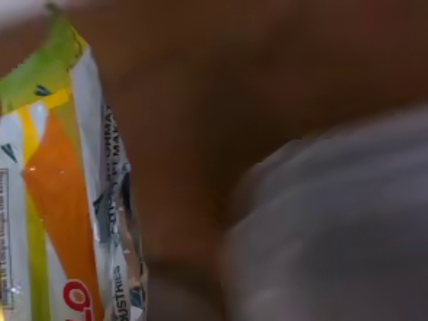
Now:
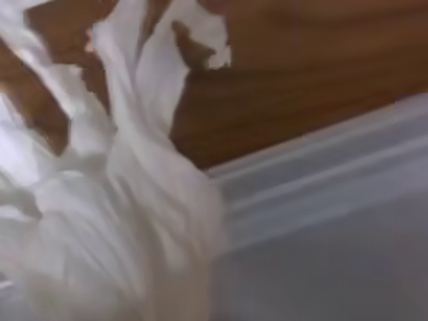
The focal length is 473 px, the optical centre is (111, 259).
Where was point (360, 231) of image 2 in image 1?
out of view
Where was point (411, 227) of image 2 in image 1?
out of view
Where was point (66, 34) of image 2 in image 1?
out of view
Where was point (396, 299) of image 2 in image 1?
out of view
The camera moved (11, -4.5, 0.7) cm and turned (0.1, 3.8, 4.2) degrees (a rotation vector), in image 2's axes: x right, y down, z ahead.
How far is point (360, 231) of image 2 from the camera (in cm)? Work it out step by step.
In image 1: out of view, so can't triangulate
Estimated depth: about 26.0 cm
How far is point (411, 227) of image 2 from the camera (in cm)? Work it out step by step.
In image 1: out of view, so can't triangulate
Estimated depth: about 25.6 cm
